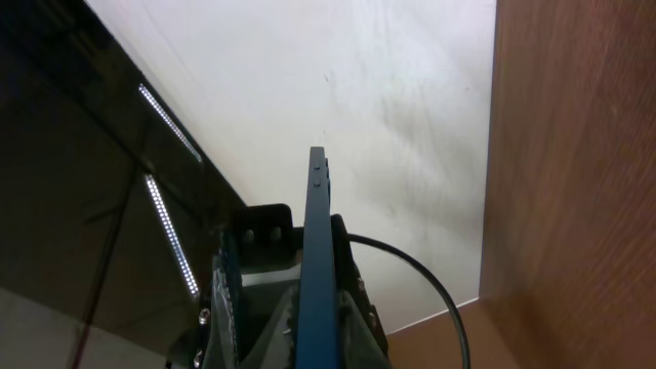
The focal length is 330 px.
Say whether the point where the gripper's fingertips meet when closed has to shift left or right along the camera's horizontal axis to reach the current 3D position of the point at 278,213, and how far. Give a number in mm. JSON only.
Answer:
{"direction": "left", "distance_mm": 33}

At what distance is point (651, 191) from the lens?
0.265 meters

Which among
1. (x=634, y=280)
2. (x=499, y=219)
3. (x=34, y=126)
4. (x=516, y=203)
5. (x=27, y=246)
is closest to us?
(x=634, y=280)

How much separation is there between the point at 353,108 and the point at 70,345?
0.884m

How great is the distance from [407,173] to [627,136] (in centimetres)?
28.7

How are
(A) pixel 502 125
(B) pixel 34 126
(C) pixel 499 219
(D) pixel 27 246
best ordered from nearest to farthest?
(A) pixel 502 125
(C) pixel 499 219
(B) pixel 34 126
(D) pixel 27 246

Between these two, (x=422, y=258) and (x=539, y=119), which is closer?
(x=539, y=119)

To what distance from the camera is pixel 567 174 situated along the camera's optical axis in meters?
0.356

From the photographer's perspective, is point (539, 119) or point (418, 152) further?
point (418, 152)

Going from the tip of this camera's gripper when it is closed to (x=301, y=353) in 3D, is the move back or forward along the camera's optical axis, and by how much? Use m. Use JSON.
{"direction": "back", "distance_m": 0.033}

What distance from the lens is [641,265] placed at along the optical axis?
306 mm

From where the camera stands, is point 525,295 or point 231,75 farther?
point 525,295

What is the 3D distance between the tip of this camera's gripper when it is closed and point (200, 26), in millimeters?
322

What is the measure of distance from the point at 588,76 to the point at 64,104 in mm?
860

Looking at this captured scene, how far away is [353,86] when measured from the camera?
40.3 cm

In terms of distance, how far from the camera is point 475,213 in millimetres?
640

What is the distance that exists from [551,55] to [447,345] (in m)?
0.786

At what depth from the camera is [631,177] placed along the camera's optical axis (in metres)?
0.278

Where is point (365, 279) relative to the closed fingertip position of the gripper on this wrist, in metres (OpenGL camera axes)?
(0.088, -0.174, -0.630)

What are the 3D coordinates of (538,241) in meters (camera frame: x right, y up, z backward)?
(0.306, -0.083, -0.473)

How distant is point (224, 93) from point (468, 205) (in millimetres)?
474

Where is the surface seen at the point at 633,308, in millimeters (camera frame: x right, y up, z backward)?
(314, -127, -335)

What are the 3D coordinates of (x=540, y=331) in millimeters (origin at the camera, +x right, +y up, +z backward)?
(381, -262, -582)

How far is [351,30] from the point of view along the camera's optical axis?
0.356m

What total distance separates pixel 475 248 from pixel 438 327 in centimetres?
30.7

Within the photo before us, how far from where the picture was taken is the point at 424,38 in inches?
14.93

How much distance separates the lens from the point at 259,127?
41.7 cm
